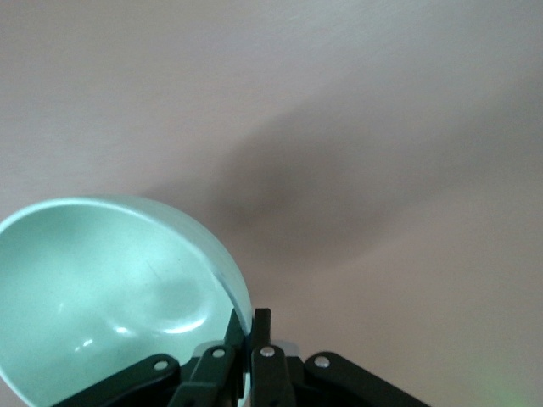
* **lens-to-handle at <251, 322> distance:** Handle not found.
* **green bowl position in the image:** <109, 296>
